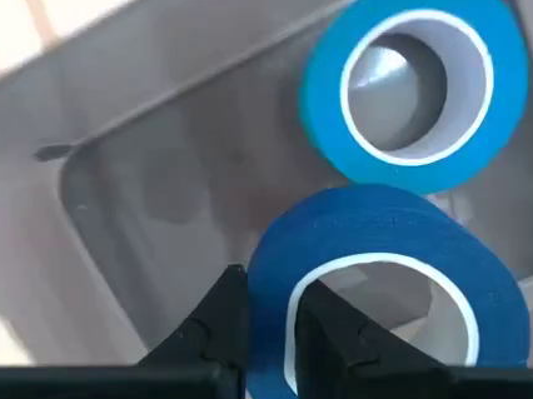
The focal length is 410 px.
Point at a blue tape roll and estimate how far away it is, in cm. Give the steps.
Location: (457, 18)
Edge pixels: (300, 90), (526, 90)
Span in pixels = 526 - 300 = 226 px
Physical span ≈ 6.3 cm
Distance from the camera = focal length · physical span / span in pixels = 410 · 6.3 / 226 = 11.4 cm
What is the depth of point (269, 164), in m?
0.15
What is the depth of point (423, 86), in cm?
14.3
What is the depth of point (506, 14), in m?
0.11
